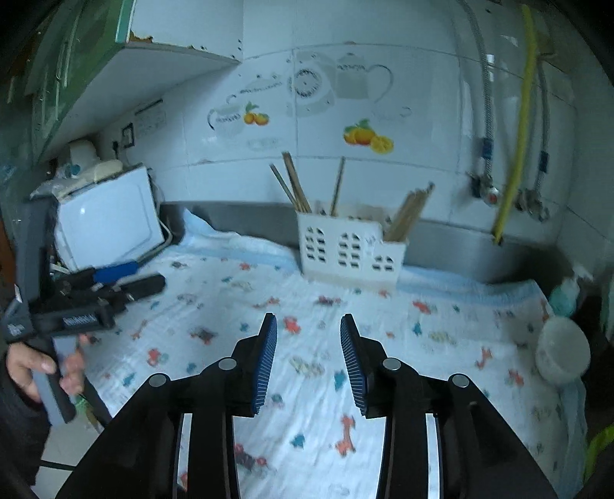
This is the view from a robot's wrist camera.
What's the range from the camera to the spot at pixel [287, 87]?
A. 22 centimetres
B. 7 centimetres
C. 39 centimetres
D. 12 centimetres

C

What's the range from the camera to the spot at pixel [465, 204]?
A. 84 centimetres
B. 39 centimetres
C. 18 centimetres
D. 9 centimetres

B

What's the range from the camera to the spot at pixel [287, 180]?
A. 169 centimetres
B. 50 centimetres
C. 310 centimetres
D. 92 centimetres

B

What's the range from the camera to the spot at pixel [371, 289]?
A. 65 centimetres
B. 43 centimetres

B

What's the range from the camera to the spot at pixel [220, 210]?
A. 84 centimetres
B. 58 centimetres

B

